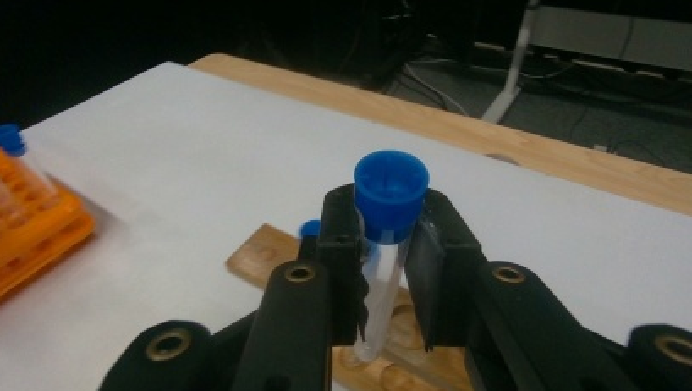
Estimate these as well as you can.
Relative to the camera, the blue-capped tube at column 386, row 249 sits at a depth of 87 mm.
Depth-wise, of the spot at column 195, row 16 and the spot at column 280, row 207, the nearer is the spot at column 280, row 207.
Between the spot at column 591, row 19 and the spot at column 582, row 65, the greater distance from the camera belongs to the spot at column 582, row 65.
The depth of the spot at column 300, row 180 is 384 mm.
